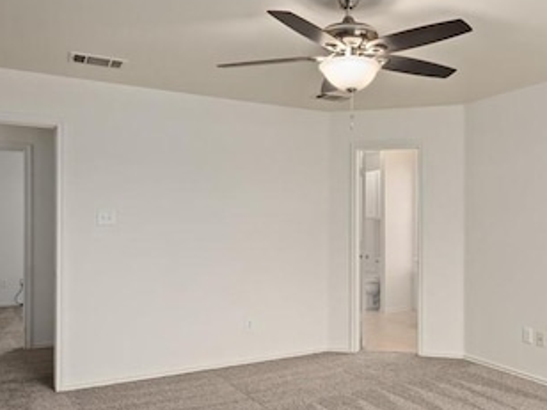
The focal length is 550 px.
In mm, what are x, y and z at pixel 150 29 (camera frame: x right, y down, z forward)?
(-671, -999, 3397)

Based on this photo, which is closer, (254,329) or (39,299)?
(254,329)

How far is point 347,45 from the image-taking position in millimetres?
2542

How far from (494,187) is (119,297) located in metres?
3.26

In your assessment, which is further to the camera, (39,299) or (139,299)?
(39,299)

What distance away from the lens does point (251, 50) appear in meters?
3.65

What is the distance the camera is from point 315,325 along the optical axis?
17.7ft

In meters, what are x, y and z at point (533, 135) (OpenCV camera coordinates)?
(2.09, -0.56, 4.15)

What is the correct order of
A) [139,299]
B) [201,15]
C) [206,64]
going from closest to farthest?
[201,15], [206,64], [139,299]

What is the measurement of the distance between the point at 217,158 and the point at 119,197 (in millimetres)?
872

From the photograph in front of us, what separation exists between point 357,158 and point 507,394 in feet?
8.57

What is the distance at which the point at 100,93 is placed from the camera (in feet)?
15.5

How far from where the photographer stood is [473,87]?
14.1ft

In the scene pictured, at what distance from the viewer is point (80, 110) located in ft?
15.3

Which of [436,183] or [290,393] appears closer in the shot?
[290,393]

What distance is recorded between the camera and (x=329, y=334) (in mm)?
5439

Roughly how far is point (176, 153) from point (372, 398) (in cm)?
260

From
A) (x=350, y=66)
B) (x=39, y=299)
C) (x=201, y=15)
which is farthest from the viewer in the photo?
(x=39, y=299)

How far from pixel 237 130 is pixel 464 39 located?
2.45 metres

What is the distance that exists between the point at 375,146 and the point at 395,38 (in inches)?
115

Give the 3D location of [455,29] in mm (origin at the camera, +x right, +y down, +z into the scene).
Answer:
(760, -732, 2225)

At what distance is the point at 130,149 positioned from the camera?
481cm

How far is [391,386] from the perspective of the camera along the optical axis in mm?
4137
